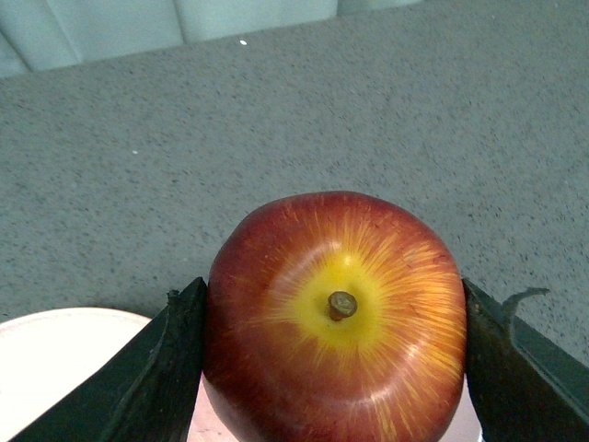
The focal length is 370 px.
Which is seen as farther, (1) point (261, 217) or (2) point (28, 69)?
(2) point (28, 69)

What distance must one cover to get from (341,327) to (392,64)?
355 mm

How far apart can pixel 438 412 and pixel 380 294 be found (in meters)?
0.028

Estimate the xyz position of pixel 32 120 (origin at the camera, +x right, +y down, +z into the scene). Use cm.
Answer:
(-22.3, -9.1, 31.0)

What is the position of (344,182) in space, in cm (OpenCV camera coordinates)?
(4.1, -3.5, 29.6)

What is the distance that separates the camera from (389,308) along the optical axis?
0.277ft

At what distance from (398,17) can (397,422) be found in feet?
1.466

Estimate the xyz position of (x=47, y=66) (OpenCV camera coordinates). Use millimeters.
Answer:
(-235, -153, 347)

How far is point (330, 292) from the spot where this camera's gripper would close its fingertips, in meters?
0.015

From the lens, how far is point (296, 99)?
33.9 centimetres

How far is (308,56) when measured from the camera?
1.215 ft

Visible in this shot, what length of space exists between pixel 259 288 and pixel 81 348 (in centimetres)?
17.2

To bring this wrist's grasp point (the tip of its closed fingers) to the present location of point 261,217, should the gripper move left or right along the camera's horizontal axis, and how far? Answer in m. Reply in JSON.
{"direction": "left", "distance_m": 0.019}

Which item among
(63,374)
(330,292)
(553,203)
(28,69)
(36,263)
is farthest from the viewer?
(28,69)

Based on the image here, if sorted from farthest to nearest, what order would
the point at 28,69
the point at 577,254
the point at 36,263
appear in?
1. the point at 28,69
2. the point at 577,254
3. the point at 36,263

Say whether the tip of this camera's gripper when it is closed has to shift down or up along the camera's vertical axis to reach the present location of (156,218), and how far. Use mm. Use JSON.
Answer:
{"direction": "up", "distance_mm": 24}

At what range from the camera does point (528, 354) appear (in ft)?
0.233

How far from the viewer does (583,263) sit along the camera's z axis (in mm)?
270

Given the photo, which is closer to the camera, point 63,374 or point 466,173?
point 63,374

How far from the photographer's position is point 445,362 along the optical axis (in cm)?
8.1

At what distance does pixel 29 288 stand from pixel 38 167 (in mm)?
104

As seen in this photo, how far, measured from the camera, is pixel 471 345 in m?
0.088

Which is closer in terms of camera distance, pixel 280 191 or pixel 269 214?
pixel 269 214

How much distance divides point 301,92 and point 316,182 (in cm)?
10.5

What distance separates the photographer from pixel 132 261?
0.251 m

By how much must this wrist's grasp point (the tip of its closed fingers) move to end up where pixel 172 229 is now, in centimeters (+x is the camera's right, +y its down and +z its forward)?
(-9.8, -1.6, 16.4)

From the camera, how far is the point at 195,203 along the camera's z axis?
0.910 feet
